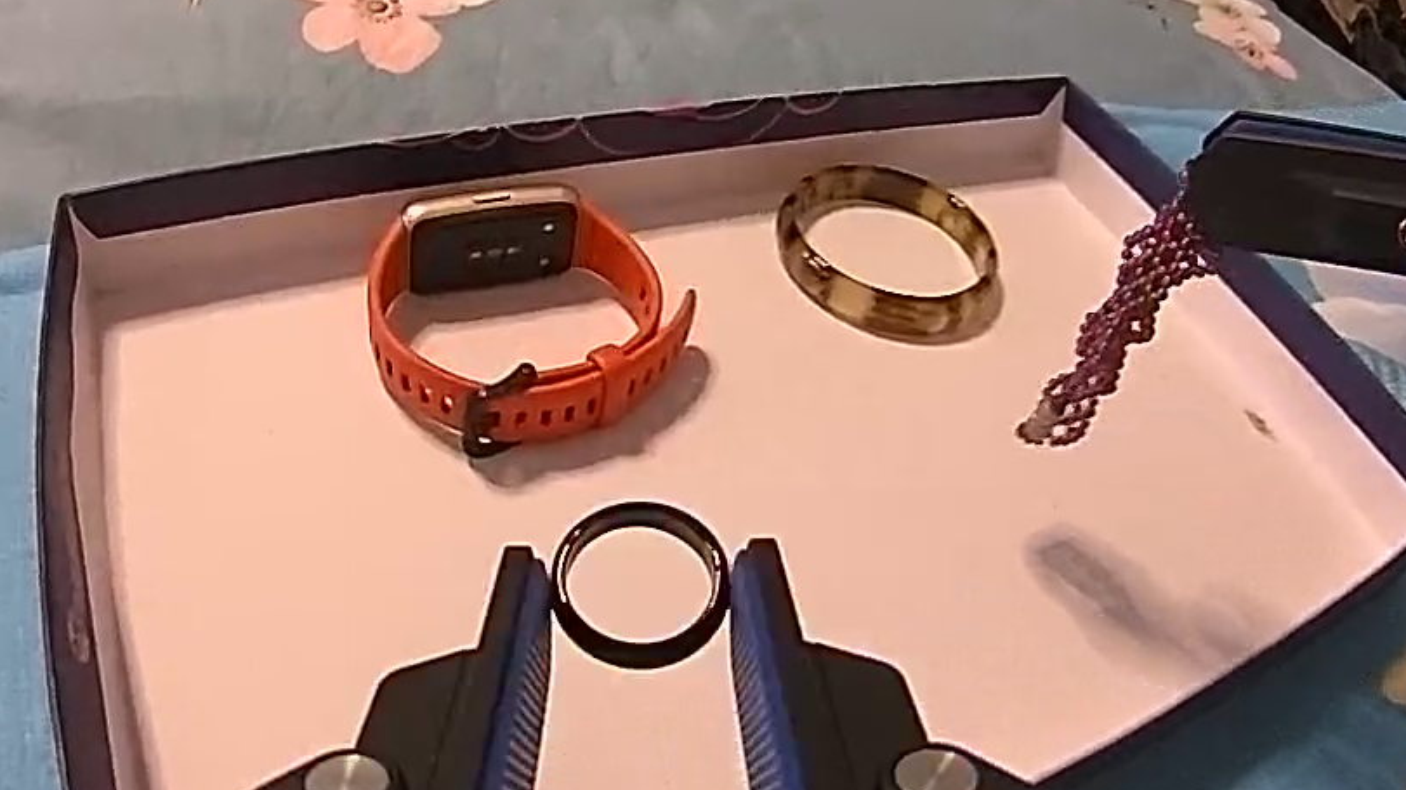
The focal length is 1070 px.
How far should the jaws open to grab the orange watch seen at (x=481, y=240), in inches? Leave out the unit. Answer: 2.7
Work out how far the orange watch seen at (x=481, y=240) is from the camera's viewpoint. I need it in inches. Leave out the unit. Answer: 9.7
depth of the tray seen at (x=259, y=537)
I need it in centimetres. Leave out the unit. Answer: 19.8
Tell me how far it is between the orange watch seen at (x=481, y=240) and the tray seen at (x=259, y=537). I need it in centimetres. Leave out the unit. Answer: 8.6
